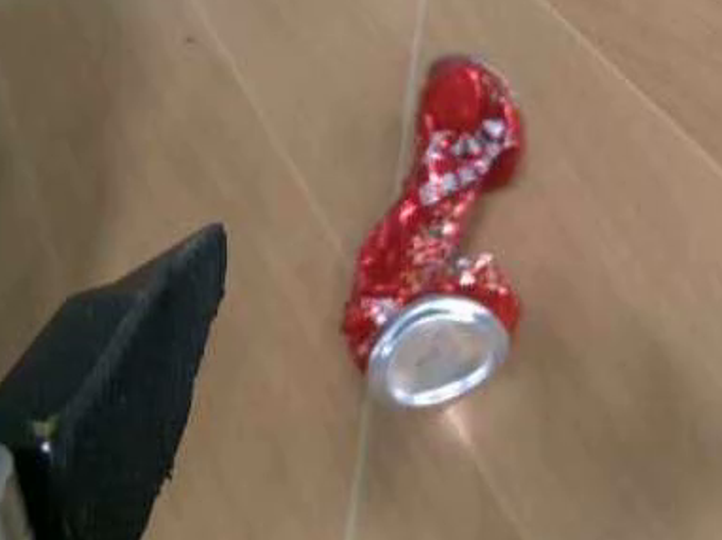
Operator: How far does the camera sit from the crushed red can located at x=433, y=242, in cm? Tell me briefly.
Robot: Its depth is about 24.5 cm.
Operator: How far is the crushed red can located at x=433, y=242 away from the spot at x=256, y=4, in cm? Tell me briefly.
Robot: That's roughly 22.2 cm.
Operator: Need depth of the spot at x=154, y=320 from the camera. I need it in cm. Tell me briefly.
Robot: Around 9.4 cm.
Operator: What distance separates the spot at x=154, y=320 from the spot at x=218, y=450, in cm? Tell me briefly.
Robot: About 22.6 cm, straight-line.
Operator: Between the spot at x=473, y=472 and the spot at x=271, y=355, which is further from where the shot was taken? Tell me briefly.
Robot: Looks like the spot at x=271, y=355.
